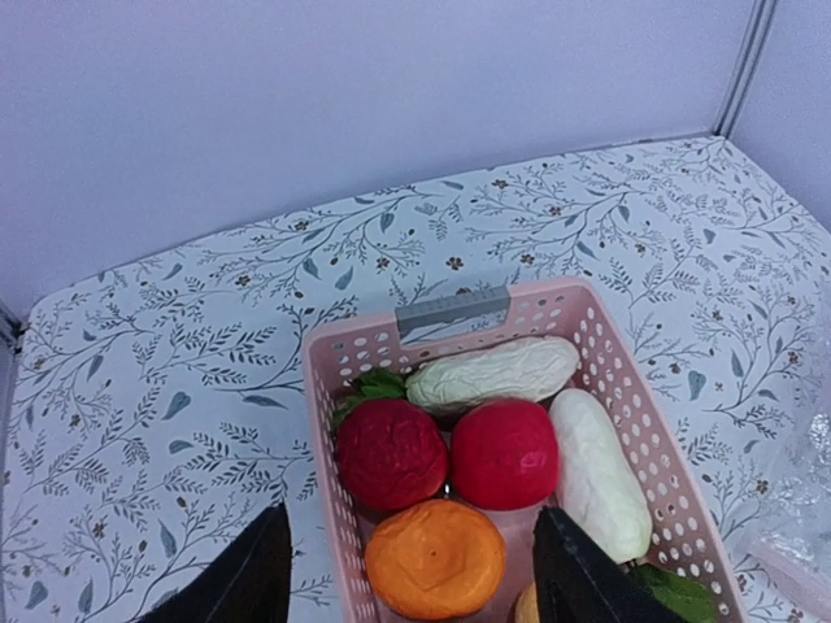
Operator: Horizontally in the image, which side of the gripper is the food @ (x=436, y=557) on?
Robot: Right
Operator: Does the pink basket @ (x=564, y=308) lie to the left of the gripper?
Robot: No
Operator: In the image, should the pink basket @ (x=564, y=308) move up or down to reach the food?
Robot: Down
